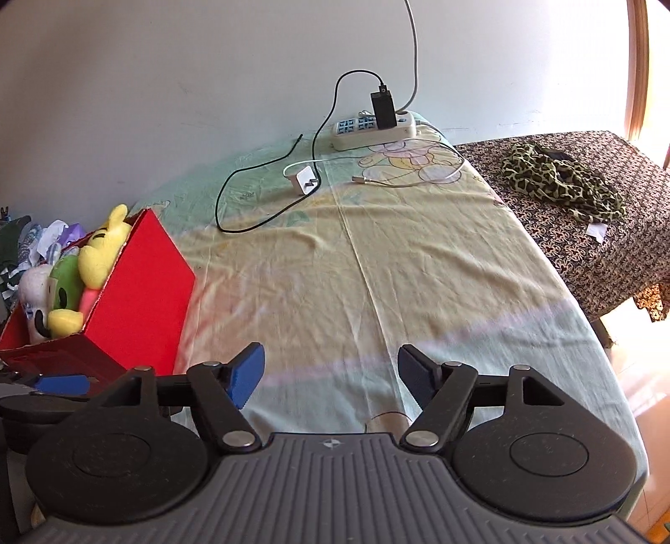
### quick q: the surface at (288,225) farther from cam than the surface at (475,310)? Reply YES or NO.
YES

### quick q: the surface at (539,45) farther from cam than the surface at (485,367)? Reply YES or NO.
YES

### quick q: the surface at (106,150) farther from cam than the surface at (65,282)? Reply YES or NO.
YES

### How far back from the lens is the surface at (364,37) (mm)?
540

### Find the real distance, not the image one, between the surface at (539,45) and the surface at (106,150). Use mm.
1189

